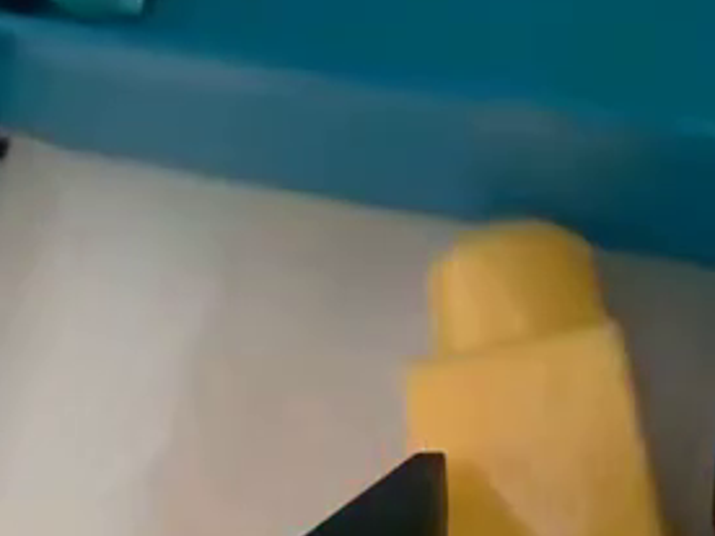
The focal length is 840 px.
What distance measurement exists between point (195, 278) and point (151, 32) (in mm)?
57

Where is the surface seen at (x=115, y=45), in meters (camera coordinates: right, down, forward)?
(-0.028, -0.026, 0.108)

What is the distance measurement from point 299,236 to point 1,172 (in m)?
0.074

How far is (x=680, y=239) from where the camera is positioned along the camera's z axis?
0.124 metres

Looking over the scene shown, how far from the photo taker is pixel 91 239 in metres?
0.185

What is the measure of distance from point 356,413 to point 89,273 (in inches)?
2.61

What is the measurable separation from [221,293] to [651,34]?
9.6 cm

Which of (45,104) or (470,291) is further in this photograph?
(45,104)

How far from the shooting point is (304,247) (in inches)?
6.56

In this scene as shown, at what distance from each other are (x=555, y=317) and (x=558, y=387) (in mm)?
12

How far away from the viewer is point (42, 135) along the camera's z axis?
18.4cm

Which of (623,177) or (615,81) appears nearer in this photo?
(623,177)

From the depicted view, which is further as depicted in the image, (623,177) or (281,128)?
(281,128)

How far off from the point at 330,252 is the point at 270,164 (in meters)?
0.022

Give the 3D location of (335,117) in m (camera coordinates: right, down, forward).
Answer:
(-0.002, -0.019, 0.110)

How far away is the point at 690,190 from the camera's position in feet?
0.318

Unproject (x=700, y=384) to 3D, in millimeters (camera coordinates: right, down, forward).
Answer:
(57, 19, 132)

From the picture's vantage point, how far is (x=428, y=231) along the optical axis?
15.8 centimetres

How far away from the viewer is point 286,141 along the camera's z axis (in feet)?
0.428

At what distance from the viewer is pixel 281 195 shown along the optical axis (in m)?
0.172

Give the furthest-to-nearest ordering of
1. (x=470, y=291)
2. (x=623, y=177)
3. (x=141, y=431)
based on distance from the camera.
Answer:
(x=141, y=431) > (x=470, y=291) > (x=623, y=177)

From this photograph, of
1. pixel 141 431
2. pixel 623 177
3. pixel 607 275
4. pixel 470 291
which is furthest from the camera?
pixel 141 431

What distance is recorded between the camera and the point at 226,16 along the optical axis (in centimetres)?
18.7
